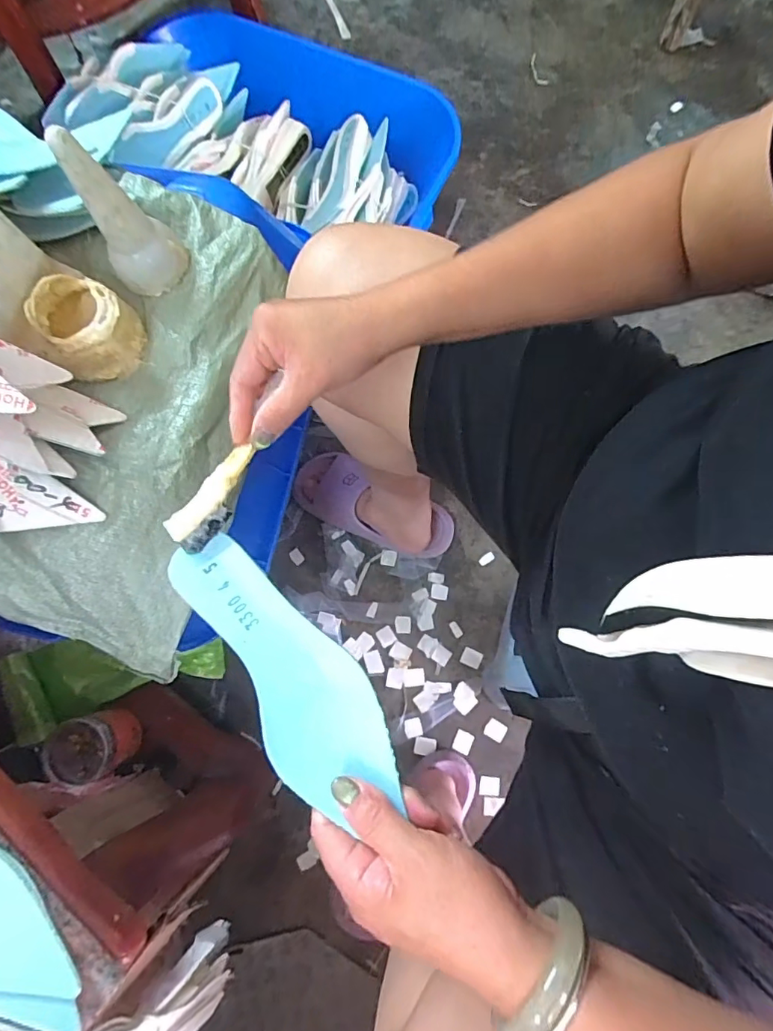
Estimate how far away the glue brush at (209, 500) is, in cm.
35.8
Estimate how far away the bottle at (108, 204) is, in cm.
44.7
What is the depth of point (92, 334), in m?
0.438
